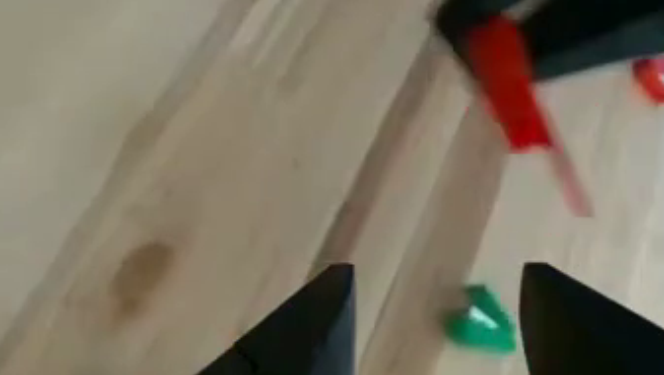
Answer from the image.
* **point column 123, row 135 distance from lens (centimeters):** 27.1
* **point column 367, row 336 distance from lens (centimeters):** 31.5
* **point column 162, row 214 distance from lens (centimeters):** 27.4
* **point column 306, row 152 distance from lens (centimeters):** 31.4
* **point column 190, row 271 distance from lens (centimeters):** 27.6
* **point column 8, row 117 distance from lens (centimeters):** 25.1
